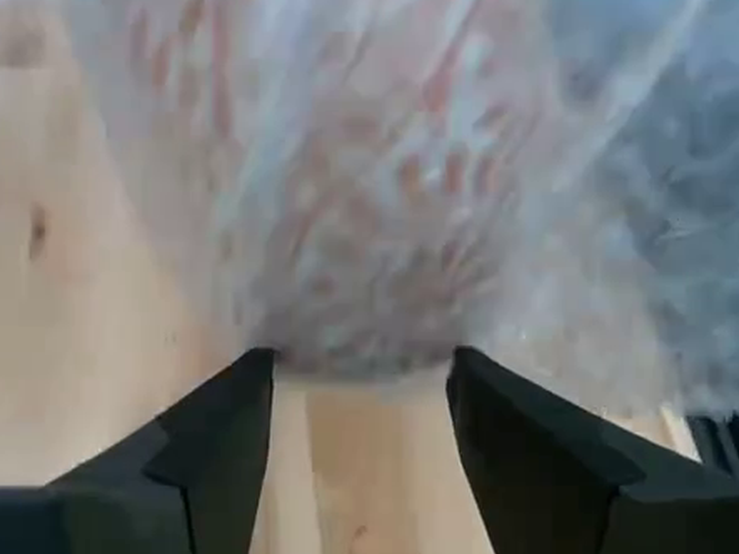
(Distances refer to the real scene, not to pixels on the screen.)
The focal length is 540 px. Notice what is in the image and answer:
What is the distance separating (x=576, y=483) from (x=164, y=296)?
0.224 meters

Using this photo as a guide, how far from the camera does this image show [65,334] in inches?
9.31

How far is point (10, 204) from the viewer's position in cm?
25.6

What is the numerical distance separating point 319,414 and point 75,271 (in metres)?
0.136

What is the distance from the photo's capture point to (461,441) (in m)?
0.100

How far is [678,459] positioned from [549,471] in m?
0.015

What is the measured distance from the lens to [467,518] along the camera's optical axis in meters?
0.242

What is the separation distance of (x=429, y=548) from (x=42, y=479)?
167mm

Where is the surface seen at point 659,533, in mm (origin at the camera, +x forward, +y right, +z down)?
(54, 28, 25)

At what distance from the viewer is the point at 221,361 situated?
0.246 m

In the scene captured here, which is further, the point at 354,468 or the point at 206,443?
the point at 354,468

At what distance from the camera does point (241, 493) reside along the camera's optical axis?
7.8 centimetres

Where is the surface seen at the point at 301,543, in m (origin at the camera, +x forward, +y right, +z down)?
(0.223, -0.029, 0.112)

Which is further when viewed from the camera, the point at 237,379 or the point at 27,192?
the point at 27,192

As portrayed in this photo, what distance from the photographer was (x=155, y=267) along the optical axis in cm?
25.8

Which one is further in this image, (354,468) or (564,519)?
(354,468)

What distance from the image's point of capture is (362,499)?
235mm
